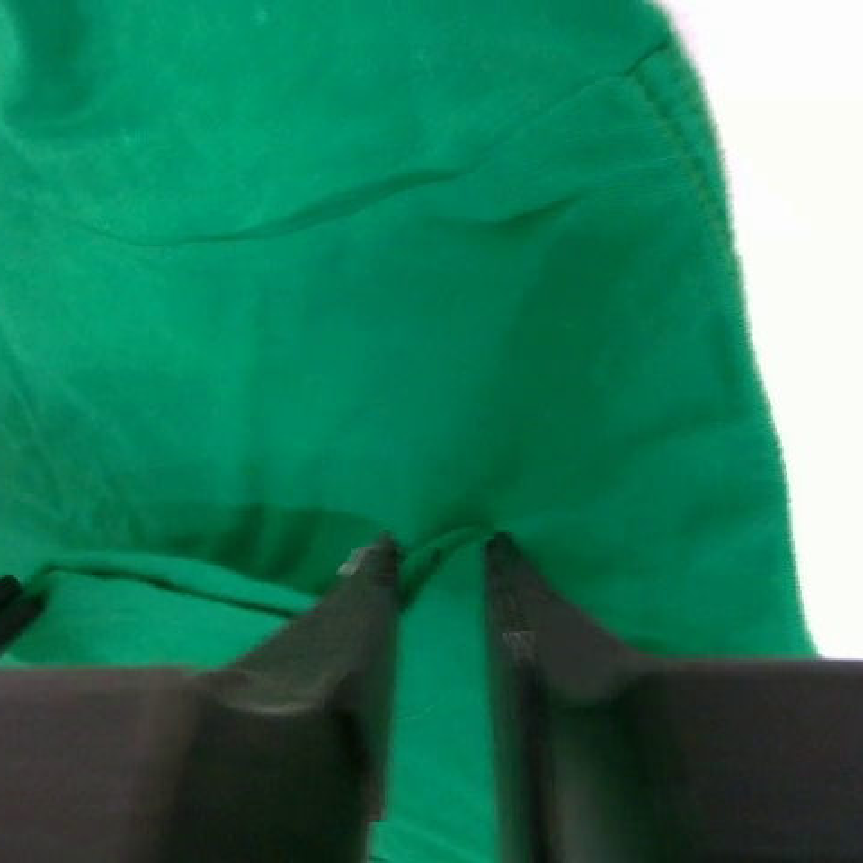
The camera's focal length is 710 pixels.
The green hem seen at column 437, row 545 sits 1 inch from the gripper's fingertips.
